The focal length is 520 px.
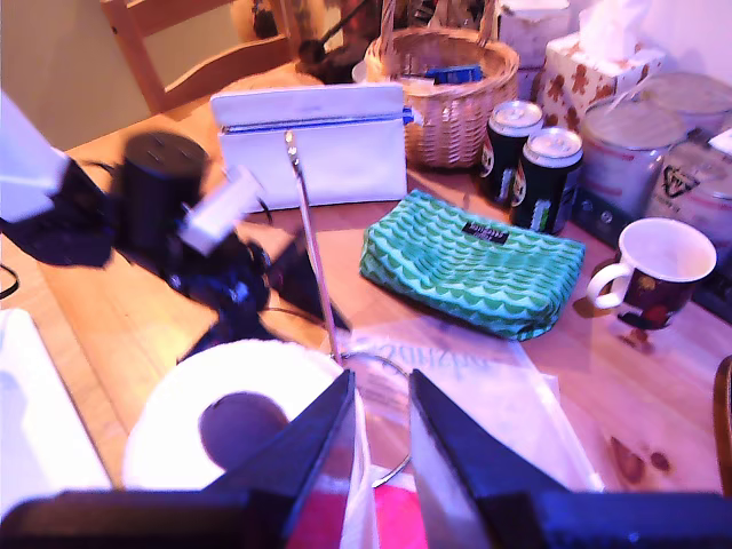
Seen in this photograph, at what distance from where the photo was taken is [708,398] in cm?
46.6

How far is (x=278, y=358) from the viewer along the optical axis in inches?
9.80

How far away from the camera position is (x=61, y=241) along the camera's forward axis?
39.4 centimetres

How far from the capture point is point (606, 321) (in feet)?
1.73

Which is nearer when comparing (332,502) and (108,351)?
(332,502)

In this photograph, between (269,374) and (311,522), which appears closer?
(311,522)

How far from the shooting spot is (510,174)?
610mm

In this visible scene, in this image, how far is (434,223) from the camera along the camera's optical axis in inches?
24.09

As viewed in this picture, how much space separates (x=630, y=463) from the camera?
0.43 m

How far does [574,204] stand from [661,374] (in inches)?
8.56

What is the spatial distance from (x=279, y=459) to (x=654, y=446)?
0.45 m

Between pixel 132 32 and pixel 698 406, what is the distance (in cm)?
89.1

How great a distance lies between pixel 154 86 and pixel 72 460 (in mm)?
636

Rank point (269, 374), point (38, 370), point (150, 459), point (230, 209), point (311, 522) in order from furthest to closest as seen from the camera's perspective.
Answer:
1. point (38, 370)
2. point (230, 209)
3. point (269, 374)
4. point (150, 459)
5. point (311, 522)

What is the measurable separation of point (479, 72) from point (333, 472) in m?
0.75

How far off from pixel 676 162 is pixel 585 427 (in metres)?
0.27

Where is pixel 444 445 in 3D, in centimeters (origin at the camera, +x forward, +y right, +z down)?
(9.1, 1.2, 3.0)

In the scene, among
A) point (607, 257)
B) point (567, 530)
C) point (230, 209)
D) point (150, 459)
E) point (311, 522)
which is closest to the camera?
point (567, 530)

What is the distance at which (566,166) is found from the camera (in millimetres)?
535

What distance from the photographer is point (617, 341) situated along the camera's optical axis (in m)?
0.51

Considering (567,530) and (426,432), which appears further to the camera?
(426,432)

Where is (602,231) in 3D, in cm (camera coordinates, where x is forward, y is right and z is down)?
(59.5, 26.2, -5.2)

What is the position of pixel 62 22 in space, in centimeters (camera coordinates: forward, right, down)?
(170.3, -102.6, -84.0)
